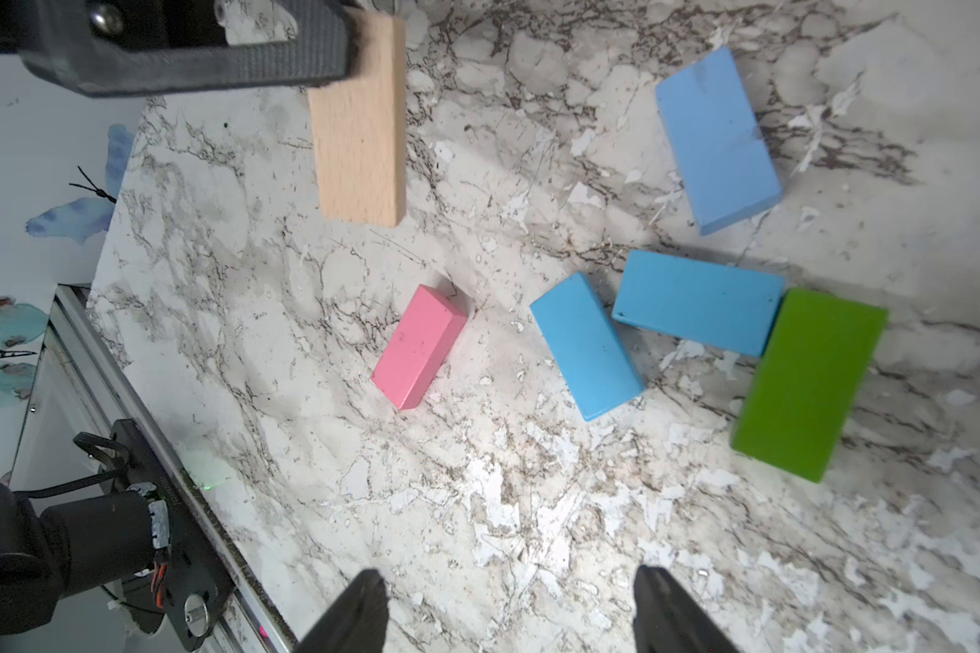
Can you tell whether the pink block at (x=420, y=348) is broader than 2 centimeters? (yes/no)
yes

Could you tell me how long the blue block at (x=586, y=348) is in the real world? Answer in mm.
Roughly 58 millimeters at its longest.

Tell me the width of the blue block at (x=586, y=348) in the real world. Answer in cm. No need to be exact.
3 centimeters

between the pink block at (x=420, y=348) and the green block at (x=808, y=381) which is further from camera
The pink block is the farther one.

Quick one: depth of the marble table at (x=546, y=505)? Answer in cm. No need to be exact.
Estimated at 20 centimeters.

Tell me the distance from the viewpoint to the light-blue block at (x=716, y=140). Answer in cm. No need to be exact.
I'd say 16 centimeters.

